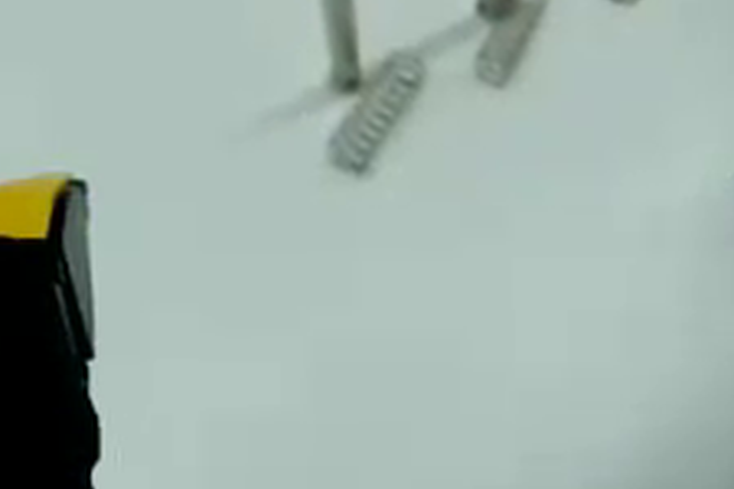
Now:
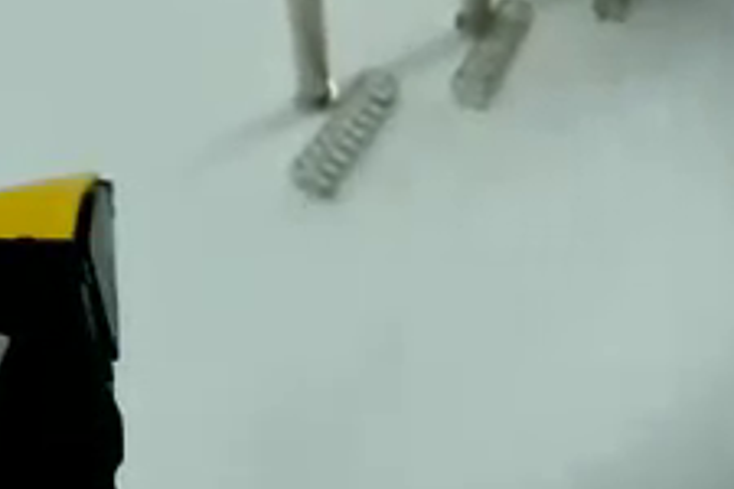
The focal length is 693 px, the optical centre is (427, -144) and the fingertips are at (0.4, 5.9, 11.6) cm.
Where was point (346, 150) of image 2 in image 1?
[376, 128]
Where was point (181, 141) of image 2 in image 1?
[213, 125]
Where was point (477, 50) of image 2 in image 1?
[497, 32]
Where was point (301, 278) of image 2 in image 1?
[335, 250]
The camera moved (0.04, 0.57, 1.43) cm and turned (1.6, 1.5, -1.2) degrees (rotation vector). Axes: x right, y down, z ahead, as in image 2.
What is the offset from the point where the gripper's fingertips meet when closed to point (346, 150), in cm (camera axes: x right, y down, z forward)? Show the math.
Same point in image 1: (376, 128)
Lens distortion: too large to triangulate
Estimated depth ~ 22.1 cm
Right of the camera ~ -2.8 cm
Down from the camera ~ 10.1 cm
Offset = (right, down, depth) - fingertips = (-2.8, 10.1, 22.1) - (0.4, 5.9, 11.6) = (-3.2, 4.2, 10.5) cm
Would the fingertips close on that exact spot? no
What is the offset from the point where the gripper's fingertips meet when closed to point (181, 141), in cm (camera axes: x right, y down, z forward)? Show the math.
Same point in image 1: (213, 125)
Lens distortion: too large to triangulate
Estimated depth ~ 22.2 cm
Right of the camera ~ -8.8 cm
Down from the camera ~ 10.2 cm
Offset = (right, down, depth) - fingertips = (-8.8, 10.2, 22.2) - (0.4, 5.9, 11.6) = (-9.2, 4.3, 10.6) cm
Would the fingertips close on that exact spot? no
